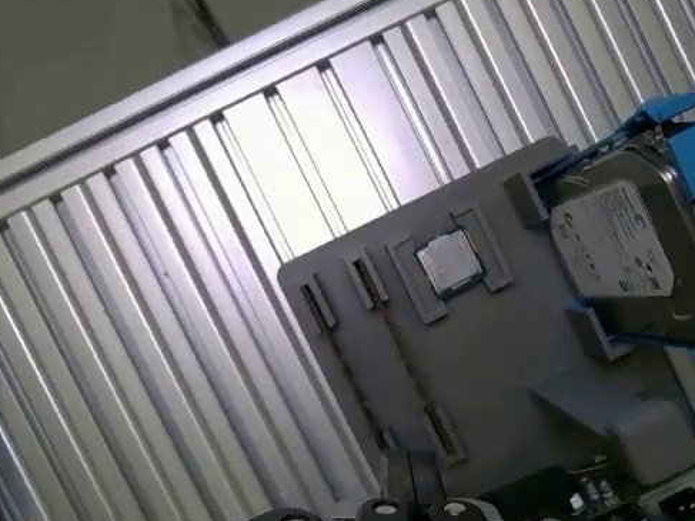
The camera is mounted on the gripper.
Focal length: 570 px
Are the camera and point x=554, y=136 separated by more than 20 centimeters? Answer: Yep.
Depth to point x=150, y=210, please. Answer: 37.8 centimeters.
What's the distance to point x=310, y=134 from the camera position? Answer: 37.8 centimeters.
Could you tell me how far apart point x=460, y=370 and point x=310, y=134 really are? Answer: 18.3 centimeters.
Where along the depth axis is point x=460, y=370, counting from the camera? Answer: 36.2 centimeters.
Judge whether point x=584, y=143 lies more than 20 centimeters away from the camera. Answer: Yep.
Is distance camera to point x=293, y=447 smaller than 20 centimeters? Answer: Nope.
